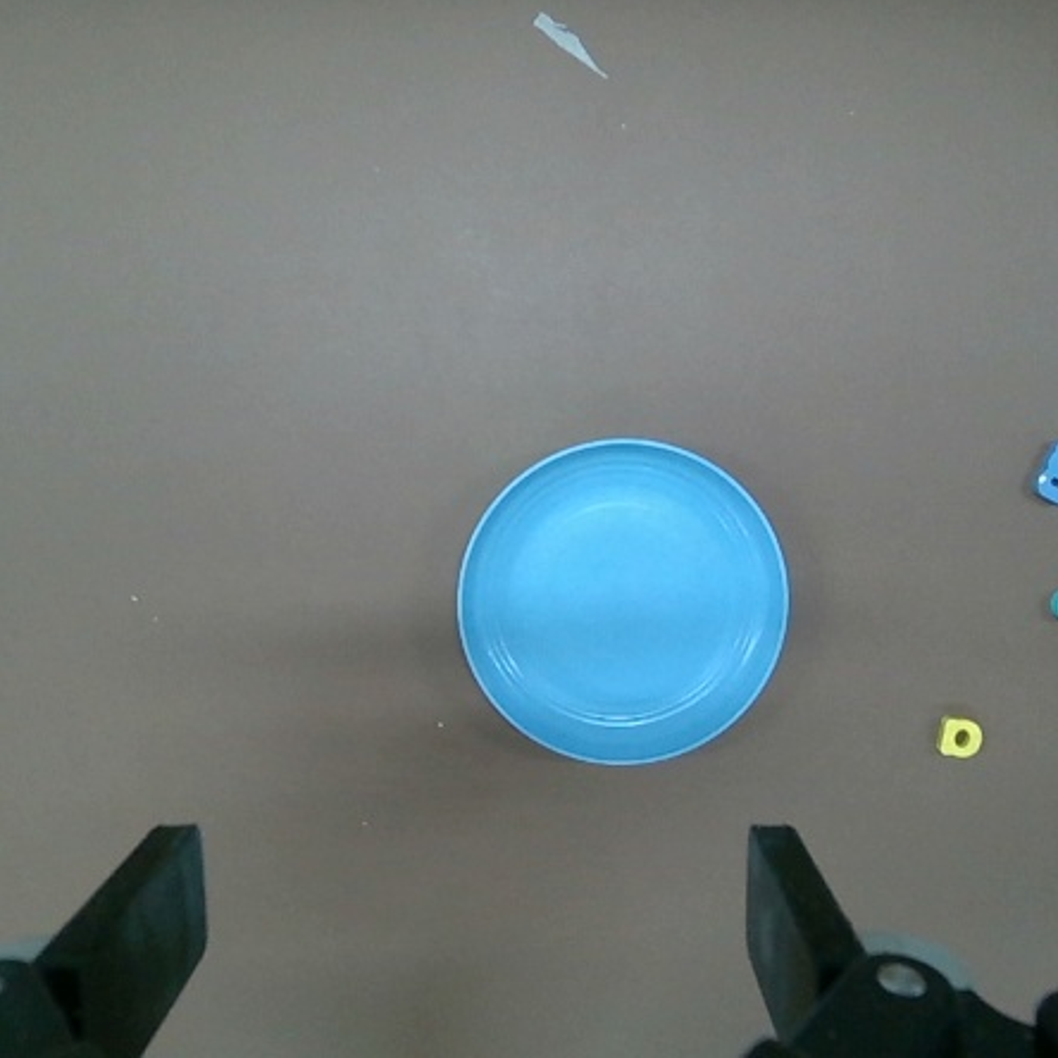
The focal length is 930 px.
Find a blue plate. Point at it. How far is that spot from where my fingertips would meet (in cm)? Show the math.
Where the fingertips would meet: pixel (478, 845), depth: about 16.4 cm
Blue plate: pixel (620, 575), depth: about 56.7 cm
Forward = object depth - fingertip depth = 56.7 - 16.4 = 40.3 cm
Right of the fingertips: about 6.2 cm
Down from the fingertips: about -1.4 cm
Total distance = sqrt(forward^2 + right^2 + down^2) = sqrt(40.3^2 + 6.2^2 + (-1.4)^2) = 40.8 cm
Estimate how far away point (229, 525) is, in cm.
56.9
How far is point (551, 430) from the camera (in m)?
0.565
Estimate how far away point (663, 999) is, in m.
0.597
